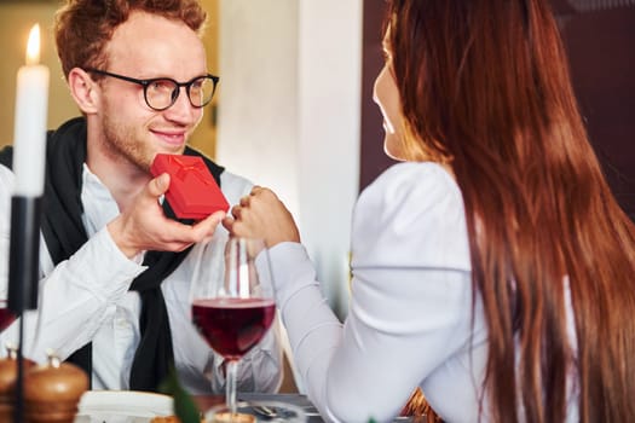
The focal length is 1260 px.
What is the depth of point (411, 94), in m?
1.27
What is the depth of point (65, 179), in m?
1.84
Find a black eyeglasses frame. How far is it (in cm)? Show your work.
Pixel: (163, 79)
Edges: (85, 70), (213, 93)
Size in pixels = √((213 − 85)² + (93 − 70)²) = 130 px
Real size ≈ 18.8 cm
Depth = focal length × real size ÷ size in pixels = 1260 × 18.8 ÷ 130 = 182.2 cm
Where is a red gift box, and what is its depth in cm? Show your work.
Pixel: (190, 186)
Edges: (159, 154), (213, 212)
Size in pixels = √((213 − 159)² + (212 − 154)²) = 79 px
Real size ≈ 9.6 cm
Depth = focal length × real size ÷ size in pixels = 1260 × 9.6 ÷ 79 = 153.1 cm
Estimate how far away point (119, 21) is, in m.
1.88
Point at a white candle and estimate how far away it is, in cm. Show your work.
Pixel: (30, 121)
Edges: (28, 196), (35, 24)
Size in pixels = √((35 − 28)² + (196 − 24)²) = 172 px
Real size ≈ 13.6 cm
Depth = focal length × real size ÷ size in pixels = 1260 × 13.6 ÷ 172 = 99.6 cm
